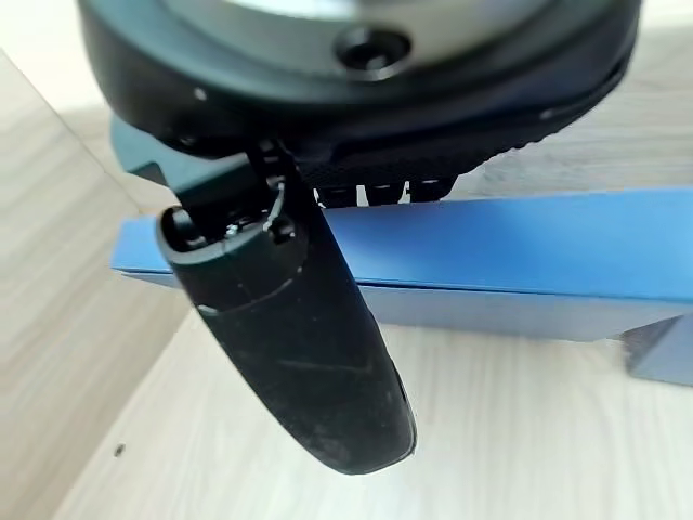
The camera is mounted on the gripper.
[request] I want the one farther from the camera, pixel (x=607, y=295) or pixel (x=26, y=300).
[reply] Pixel (x=26, y=300)
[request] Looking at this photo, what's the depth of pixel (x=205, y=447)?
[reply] 27.3 cm
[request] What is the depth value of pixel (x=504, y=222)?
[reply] 10.2 cm
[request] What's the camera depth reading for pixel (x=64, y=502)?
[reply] 29.2 cm
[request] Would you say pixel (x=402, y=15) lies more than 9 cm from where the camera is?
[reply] Nope
